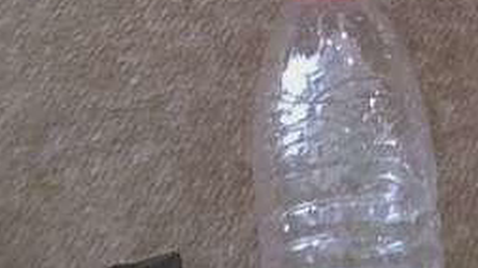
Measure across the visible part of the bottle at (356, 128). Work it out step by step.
Actual span ≈ 6.2 cm
Opposite edges: (253, 137), (426, 122)
Span in the image = √((426 - 253)² + (137 - 122)²) = 174 px
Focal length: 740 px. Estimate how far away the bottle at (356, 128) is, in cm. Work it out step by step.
Distance = focal length · actual span / span in the image = 740 · 6.2 / 174 = 26.4 cm
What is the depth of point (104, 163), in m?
0.293
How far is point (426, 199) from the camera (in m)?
0.254
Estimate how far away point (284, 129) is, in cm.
25.8
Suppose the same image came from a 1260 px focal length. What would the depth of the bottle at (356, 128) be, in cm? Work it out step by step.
Distance = focal length · actual span / span in the image = 1260 · 6.2 / 174 = 44.9 cm
